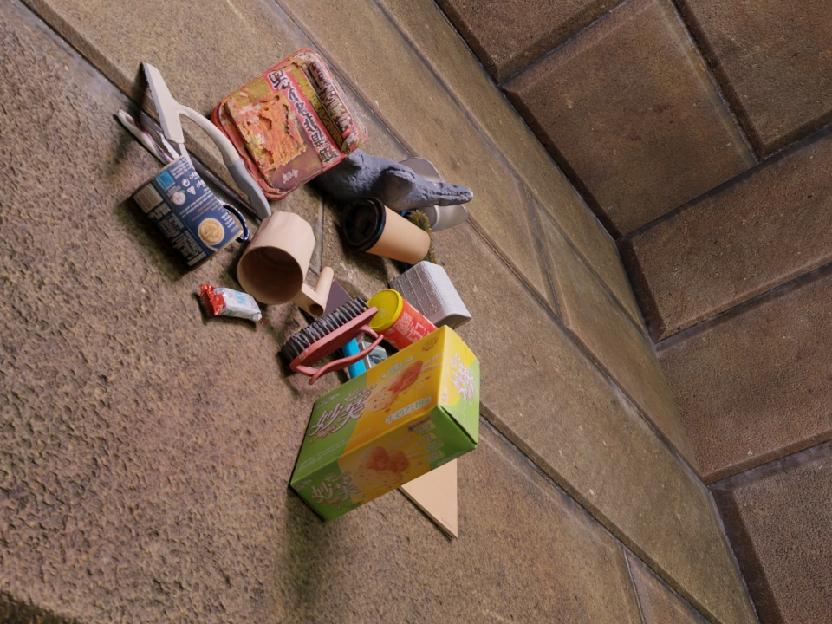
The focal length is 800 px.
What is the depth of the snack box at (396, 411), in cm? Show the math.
Edges: (290, 484), (480, 372)
True size parallel to the image plane ~ 25.0 cm
Size in the image = sqrt((480 - 290)**2 + (484 - 372)**2) = 221 px
Distance from the camera = focal length * true size / size in the image = 800 * 25.0 / 221 = 90.5 cm
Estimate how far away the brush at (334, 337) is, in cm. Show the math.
Edges: (283, 361), (377, 310)
True size parallel to the image plane ~ 13.5 cm
Size in the image = sqrt((377 - 283)**2 + (361 - 310)**2) = 107 px
Distance from the camera = focal length * true size / size in the image = 800 * 13.5 / 107 = 100.9 cm
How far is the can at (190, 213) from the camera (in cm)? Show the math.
Edges: (159, 171), (221, 250)
True size parallel to the image plane ~ 11.3 cm
Size in the image = sqrt((221 - 159)**2 + (250 - 171)**2) = 100 px
Distance from the camera = focal length * true size / size in the image = 800 * 11.3 / 100 = 90.4 cm
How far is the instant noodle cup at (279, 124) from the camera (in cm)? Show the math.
Edges: (240, 157), (342, 90)
True size parallel to the image plane ~ 17.7 cm
Size in the image = sqrt((342 - 240)**2 + (157 - 90)**2) = 122 px
Distance from the camera = focal length * true size / size in the image = 800 * 17.7 / 122 = 116.1 cm
